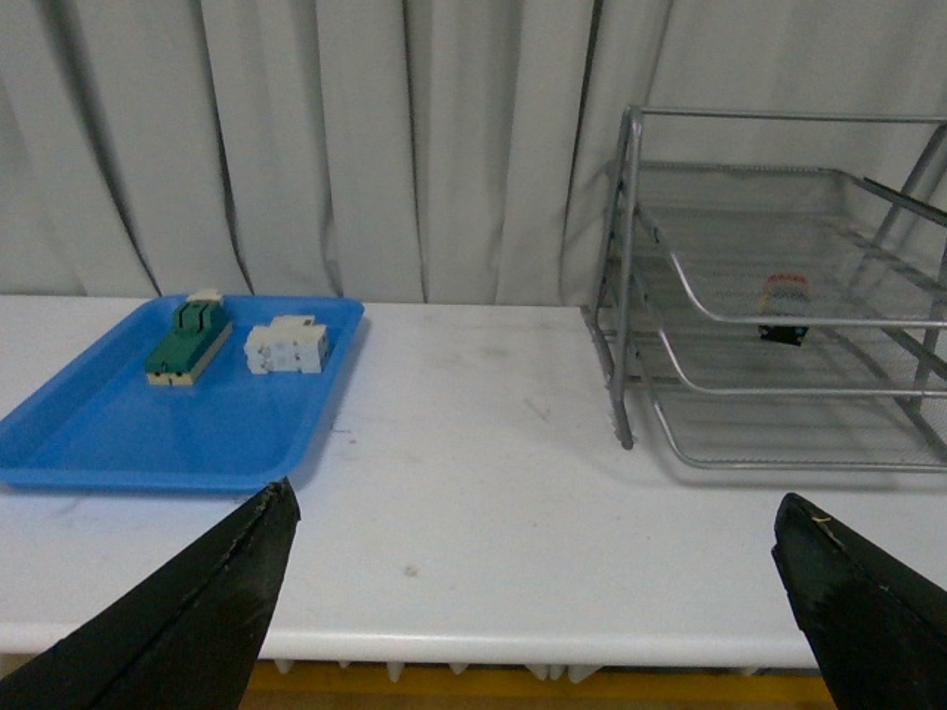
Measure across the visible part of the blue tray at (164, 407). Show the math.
True span: about 26.9 cm
Opposite edges: (38, 390), (331, 397)
Span in pixels = sqrt((331 - 38)^2 + (397 - 390)^2) = 293 px
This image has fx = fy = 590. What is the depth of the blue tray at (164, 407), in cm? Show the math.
Depth = focal length * true span / span in pixels = 590 * 26.9 / 293 = 54.2 cm
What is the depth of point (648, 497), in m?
0.466
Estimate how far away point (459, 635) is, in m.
0.360
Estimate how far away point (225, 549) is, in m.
0.079
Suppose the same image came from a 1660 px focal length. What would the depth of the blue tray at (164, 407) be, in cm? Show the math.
Depth = focal length * true span / span in pixels = 1660 * 26.9 / 293 = 152.4 cm
